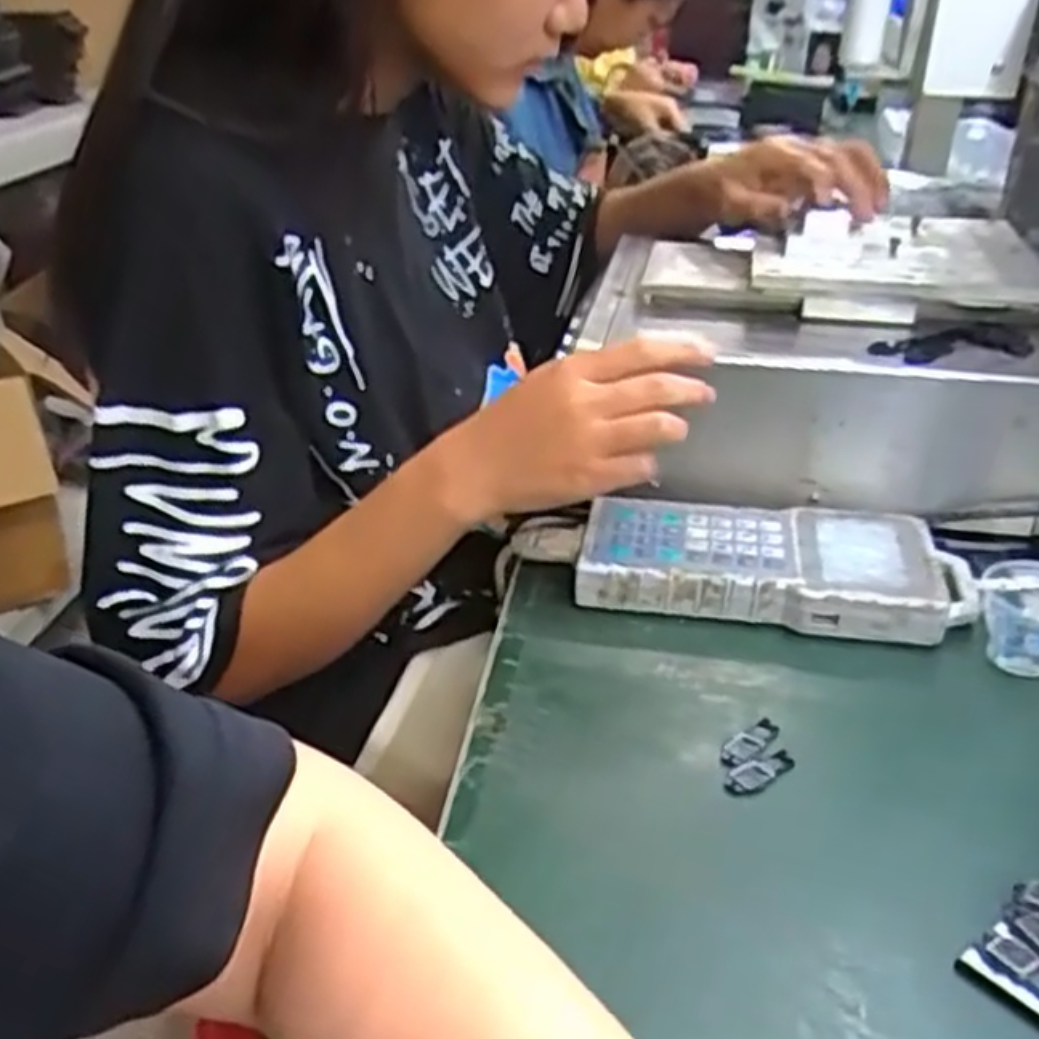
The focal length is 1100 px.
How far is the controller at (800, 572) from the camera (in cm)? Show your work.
Opposite edges: (578, 555), (977, 590)
True size ≈ 23.9 cm
Size in pixels = √((977 - 578)² + (590 - 555)²) = 401 px
Depth = focal length × true size / size in pixels = 1100 × 23.9 / 401 = 65.6 cm
